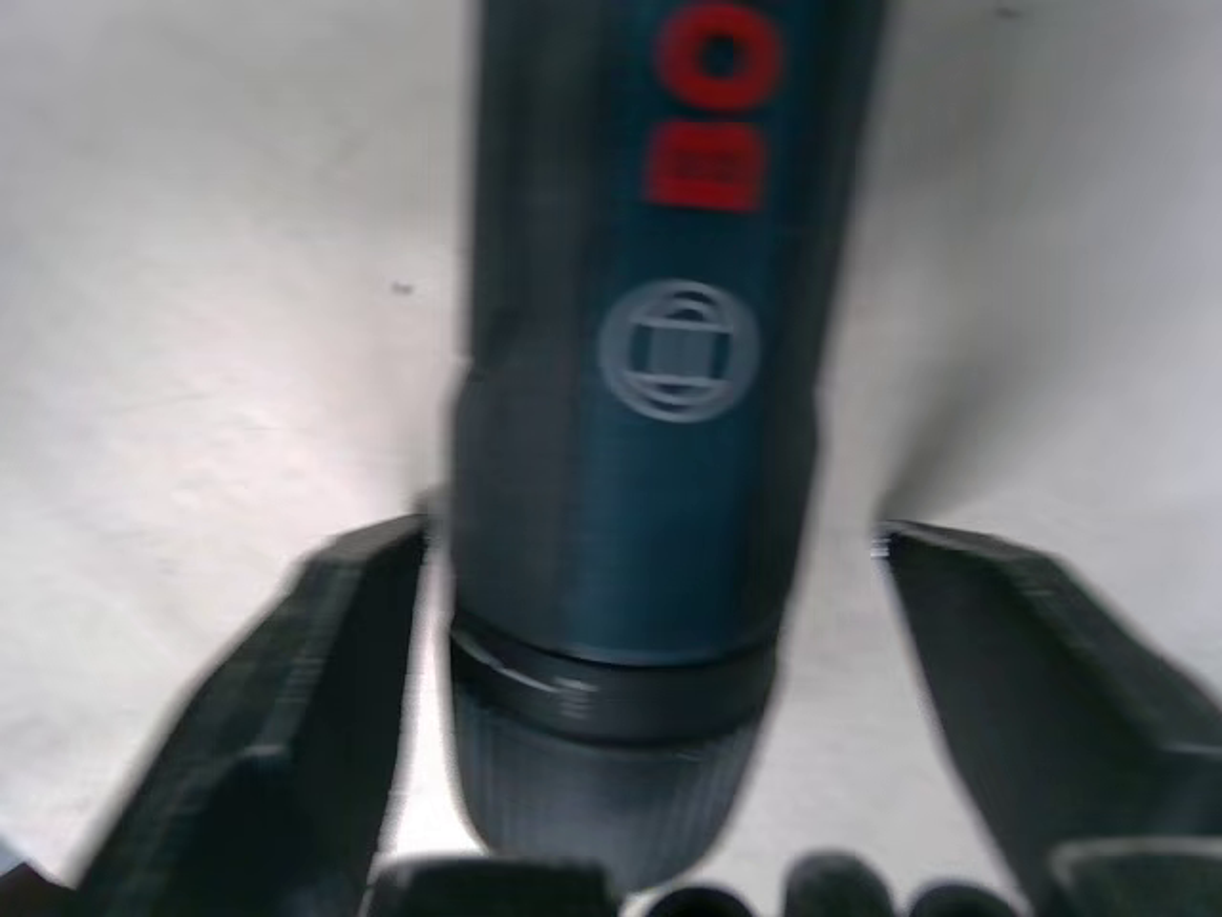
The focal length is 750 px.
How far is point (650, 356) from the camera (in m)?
0.067
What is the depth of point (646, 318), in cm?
6.6
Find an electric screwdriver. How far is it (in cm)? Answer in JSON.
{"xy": [669, 144], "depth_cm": 6.1}
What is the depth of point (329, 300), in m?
0.087
